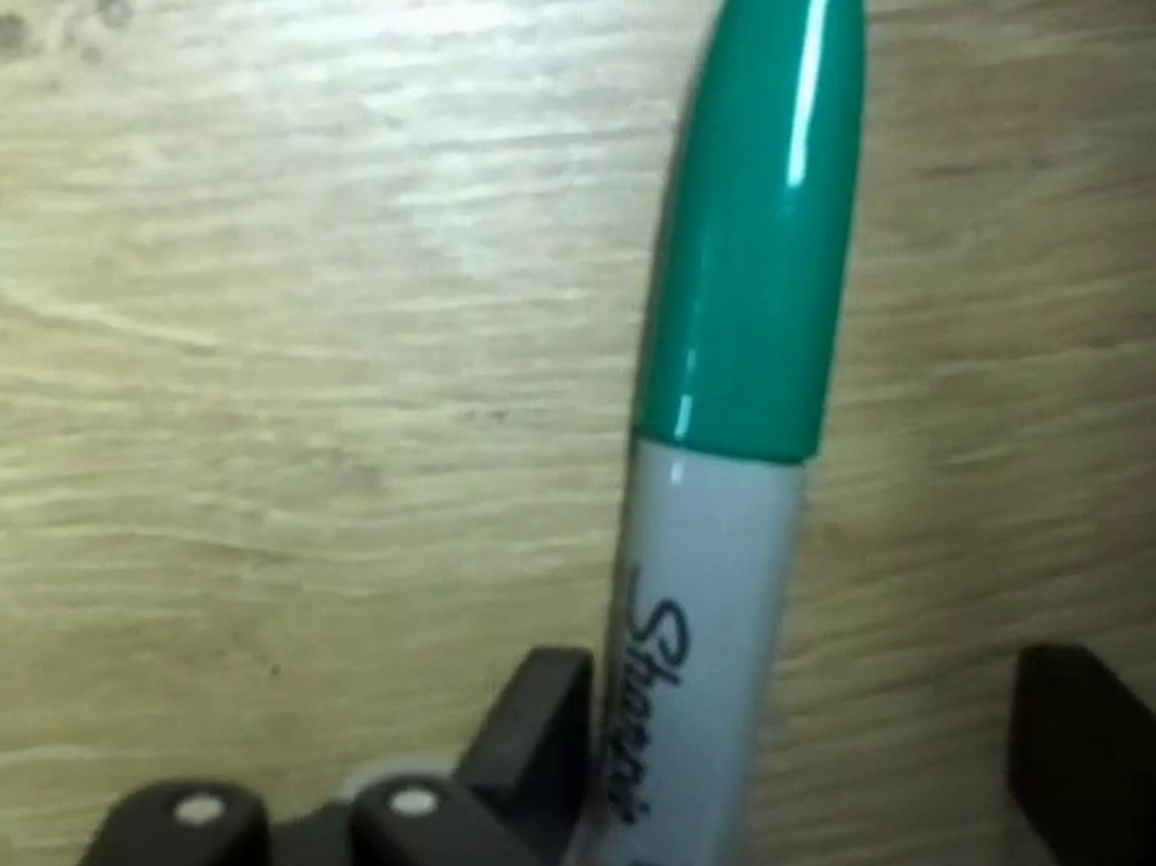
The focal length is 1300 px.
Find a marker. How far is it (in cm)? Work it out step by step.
Position in the image: (771, 142)
Edge pixels: (633, 431), (811, 457)
Apparent size = √((811 - 633)² + (457 - 431)²) = 180 px
Actual size ≈ 2.1 cm
Depth = focal length · actual size / apparent size = 1300 · 2.1 / 180 = 15.2 cm
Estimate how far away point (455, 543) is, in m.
0.163
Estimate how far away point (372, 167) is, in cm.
15.3
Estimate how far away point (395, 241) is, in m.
0.155
